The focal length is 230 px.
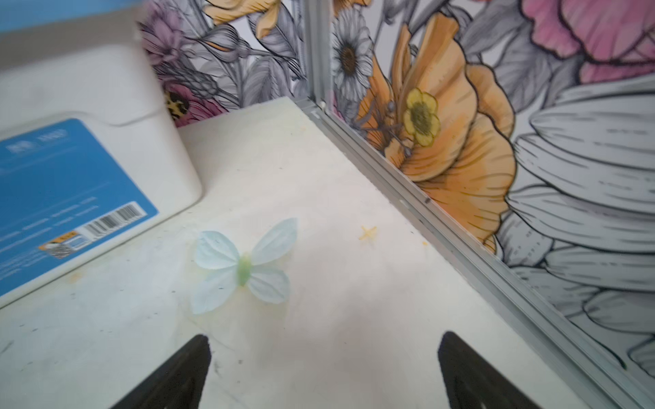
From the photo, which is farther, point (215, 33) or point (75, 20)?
point (215, 33)

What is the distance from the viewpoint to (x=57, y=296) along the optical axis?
20.1 cm

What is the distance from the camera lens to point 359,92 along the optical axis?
367 mm

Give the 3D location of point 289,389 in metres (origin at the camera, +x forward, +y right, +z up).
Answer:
(0.154, -0.021, -0.111)

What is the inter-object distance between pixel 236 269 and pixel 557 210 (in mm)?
278

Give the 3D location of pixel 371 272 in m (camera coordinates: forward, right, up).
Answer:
(0.205, 0.045, -0.049)

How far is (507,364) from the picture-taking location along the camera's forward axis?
16.0 cm

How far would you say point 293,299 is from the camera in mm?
191

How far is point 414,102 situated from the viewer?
0.279m

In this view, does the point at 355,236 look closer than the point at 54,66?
No

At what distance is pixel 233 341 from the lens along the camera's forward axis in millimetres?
173

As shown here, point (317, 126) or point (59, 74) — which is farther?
point (317, 126)

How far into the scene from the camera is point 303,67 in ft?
1.433

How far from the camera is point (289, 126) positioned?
352 millimetres

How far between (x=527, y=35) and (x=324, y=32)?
306mm

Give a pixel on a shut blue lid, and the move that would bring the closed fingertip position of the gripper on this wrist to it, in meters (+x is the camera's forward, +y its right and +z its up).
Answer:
(61, 14), offset (0.021, -0.131, 0.145)

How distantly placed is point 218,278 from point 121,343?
78 mm

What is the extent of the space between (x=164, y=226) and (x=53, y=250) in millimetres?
79
